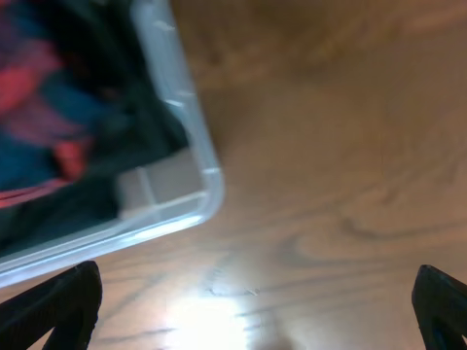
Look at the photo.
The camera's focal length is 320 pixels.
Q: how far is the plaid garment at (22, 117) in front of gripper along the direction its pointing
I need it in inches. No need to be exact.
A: 5 in
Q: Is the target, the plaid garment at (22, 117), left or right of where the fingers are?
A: left
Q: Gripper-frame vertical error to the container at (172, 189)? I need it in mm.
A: down 90 mm
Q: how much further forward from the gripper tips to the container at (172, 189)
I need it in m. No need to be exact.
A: 0.24 m
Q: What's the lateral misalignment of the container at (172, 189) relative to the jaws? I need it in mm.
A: left 95 mm
